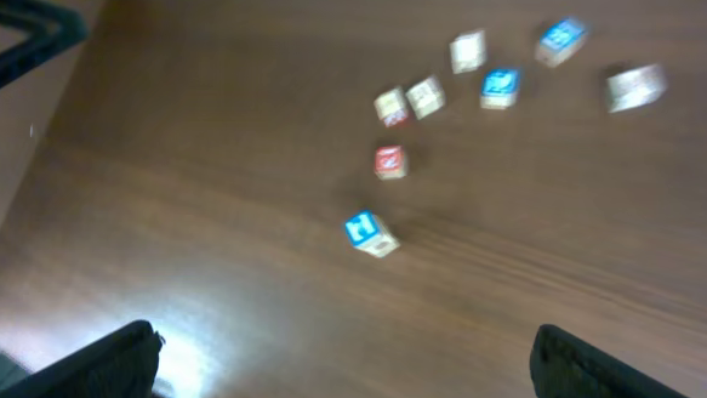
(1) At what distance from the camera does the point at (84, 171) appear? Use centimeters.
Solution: 71.7 cm
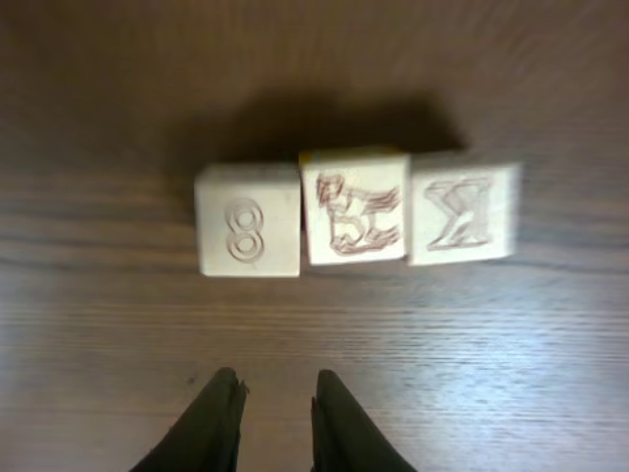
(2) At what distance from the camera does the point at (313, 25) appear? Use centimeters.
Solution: 13.8 cm
